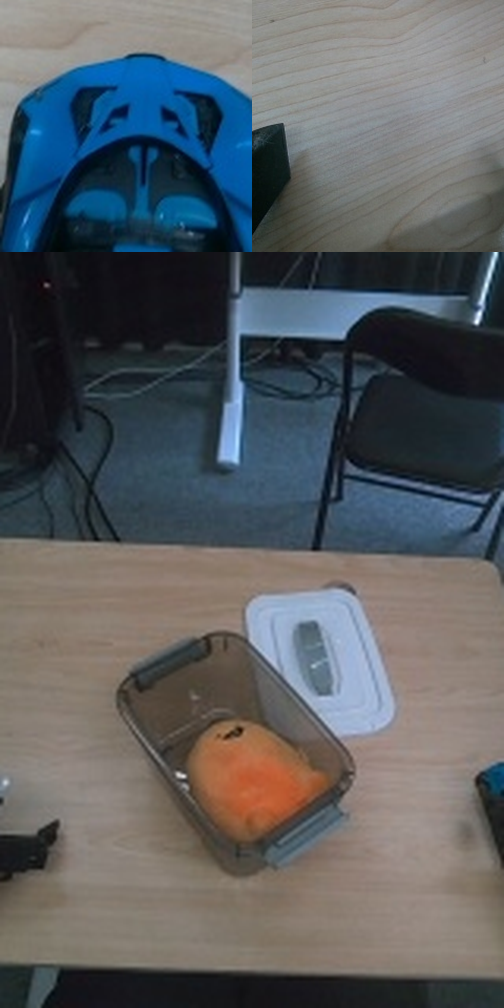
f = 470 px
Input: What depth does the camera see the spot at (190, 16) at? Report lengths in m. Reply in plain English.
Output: Depth: 0.164 m.
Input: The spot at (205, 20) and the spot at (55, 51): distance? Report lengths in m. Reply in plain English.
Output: They're about 0.051 m apart.
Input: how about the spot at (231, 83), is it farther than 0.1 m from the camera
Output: Yes.
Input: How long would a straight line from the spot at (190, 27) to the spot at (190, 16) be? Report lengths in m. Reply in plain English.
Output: The distance is about 0.005 m.
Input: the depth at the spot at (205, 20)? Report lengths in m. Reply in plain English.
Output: About 0.164 m from the camera.
